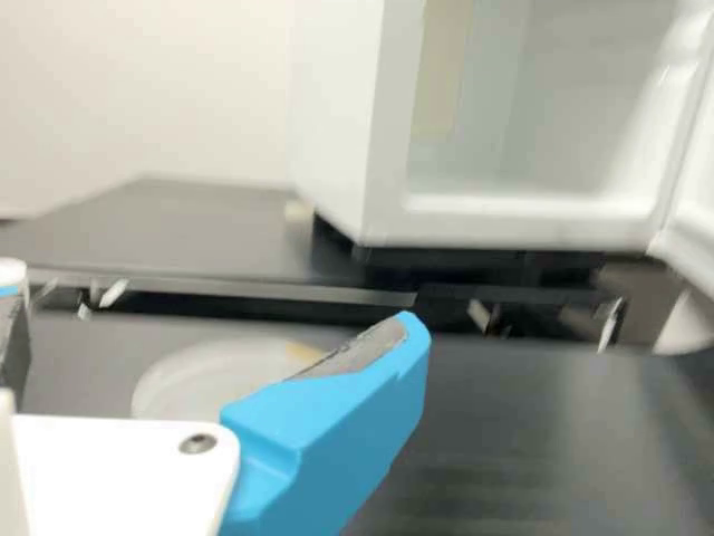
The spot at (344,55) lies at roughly 44.1 cm from the camera.
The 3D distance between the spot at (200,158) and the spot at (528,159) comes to 64.9 cm.
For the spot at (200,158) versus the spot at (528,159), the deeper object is the spot at (200,158).
